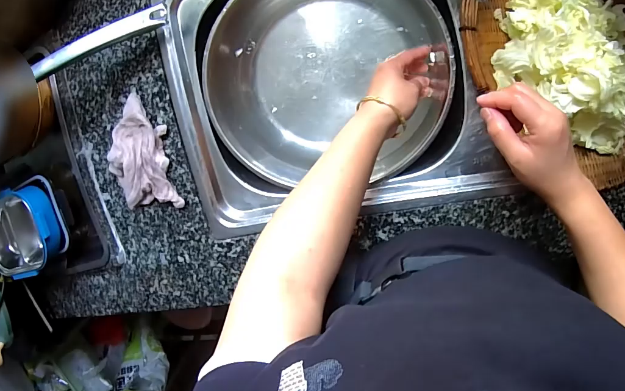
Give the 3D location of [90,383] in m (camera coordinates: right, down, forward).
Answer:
(-0.743, 0.558, 0.950)

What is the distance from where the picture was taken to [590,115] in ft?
1.178

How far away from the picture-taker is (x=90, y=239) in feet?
1.865

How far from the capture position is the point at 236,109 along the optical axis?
0.525 m

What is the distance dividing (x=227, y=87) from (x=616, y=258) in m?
0.519

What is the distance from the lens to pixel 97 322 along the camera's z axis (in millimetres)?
1100

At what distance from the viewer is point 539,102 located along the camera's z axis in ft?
0.890

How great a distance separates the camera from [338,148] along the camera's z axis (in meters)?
0.376

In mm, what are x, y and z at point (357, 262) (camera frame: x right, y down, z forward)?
(51, 76, 427)

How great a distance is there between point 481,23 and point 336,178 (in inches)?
10.13

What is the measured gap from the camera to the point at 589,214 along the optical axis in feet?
0.887

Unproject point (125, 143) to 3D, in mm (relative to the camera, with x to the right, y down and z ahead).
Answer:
(-258, -78, 470)

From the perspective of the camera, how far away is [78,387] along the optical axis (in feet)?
3.001

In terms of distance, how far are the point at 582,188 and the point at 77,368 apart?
51.85 inches

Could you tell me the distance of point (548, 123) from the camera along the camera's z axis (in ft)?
0.852

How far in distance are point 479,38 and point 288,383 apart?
1.336ft
